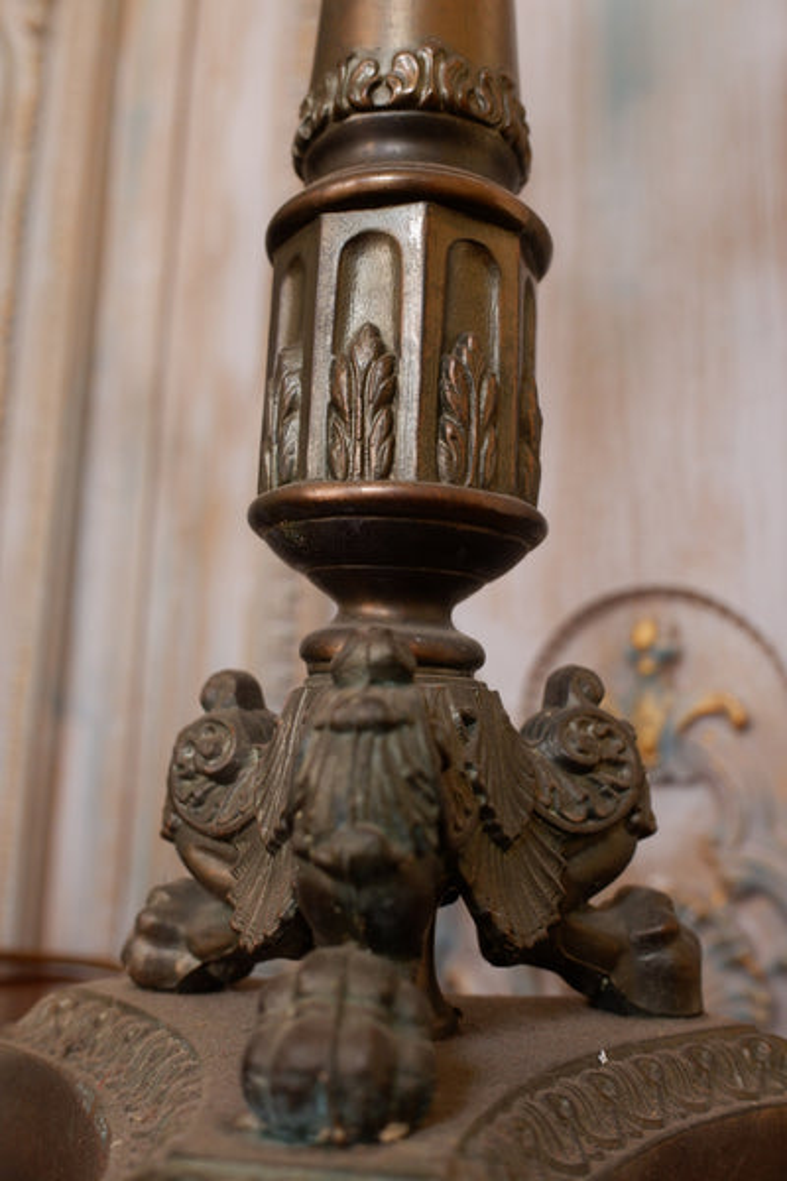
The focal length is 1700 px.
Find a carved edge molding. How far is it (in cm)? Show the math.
Position in the image: (416, 93)
Endpoints: (309, 93), (518, 99)
Size in the image = sqrt((518 - 309)^2 + (99 - 93)^2) = 209 px
True size ≈ 4.4 cm
Depth = focal length * true size / size in the image = 1700 * 4.4 / 209 = 35.8 cm
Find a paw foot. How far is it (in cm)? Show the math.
Position in the image: (341, 1052)
Endpoints: (302, 1142), (380, 957)
Size in the image = sqrt((380 - 302)^2 + (1142 - 957)^2) = 201 px
True size ≈ 3.1 cm
Depth = focal length * true size / size in the image = 1700 * 3.1 / 201 = 26.2 cm
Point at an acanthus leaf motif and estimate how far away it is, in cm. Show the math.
Position in the image: (467, 416)
Endpoints: (467, 333), (469, 487)
Size in the image = sqrt((469 - 467)^2 + (487 - 333)^2) = 154 px
True size ≈ 3.1 cm
Depth = focal length * true size / size in the image = 1700 * 3.1 / 154 = 34.2 cm
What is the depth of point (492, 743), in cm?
34.1
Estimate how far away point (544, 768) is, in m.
0.357
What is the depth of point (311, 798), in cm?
28.9
